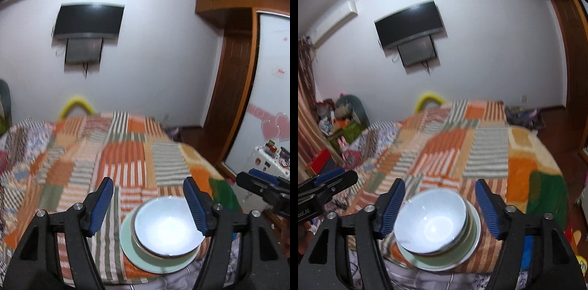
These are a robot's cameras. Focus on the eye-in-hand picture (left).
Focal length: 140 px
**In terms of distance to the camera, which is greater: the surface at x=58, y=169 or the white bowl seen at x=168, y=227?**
the surface at x=58, y=169

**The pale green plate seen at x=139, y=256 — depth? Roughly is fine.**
0.22 m

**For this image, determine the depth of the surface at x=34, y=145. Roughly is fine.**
0.66 m

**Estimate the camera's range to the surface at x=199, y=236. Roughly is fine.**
0.20 m

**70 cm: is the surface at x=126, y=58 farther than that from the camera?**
yep

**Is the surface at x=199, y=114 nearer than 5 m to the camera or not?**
yep

